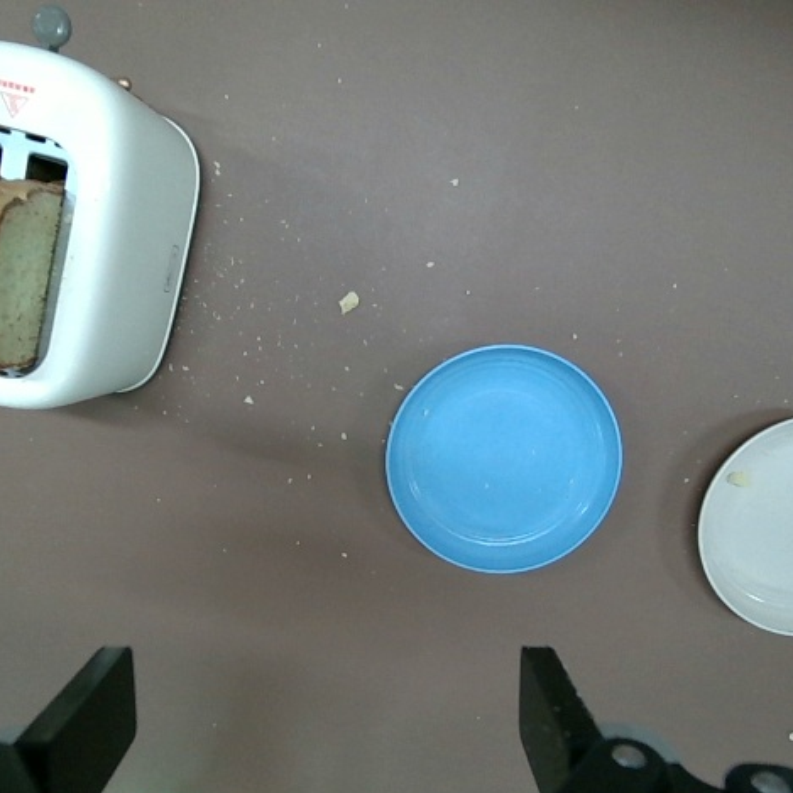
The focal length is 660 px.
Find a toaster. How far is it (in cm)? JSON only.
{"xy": [17, 109], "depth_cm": 38.7}
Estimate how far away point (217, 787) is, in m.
0.642
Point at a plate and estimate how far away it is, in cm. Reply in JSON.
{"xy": [506, 435], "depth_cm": 56.7}
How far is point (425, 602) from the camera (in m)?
0.601
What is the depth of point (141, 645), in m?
0.619
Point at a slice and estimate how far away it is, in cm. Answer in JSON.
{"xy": [10, 218], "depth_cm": 34.9}
